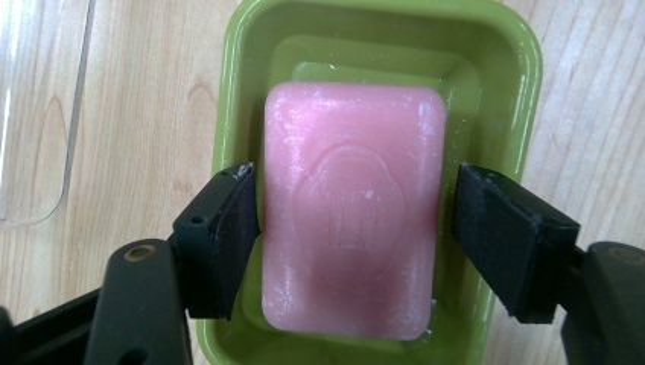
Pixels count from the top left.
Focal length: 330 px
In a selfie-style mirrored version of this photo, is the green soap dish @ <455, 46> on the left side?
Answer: yes
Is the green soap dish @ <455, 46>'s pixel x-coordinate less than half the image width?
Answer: no
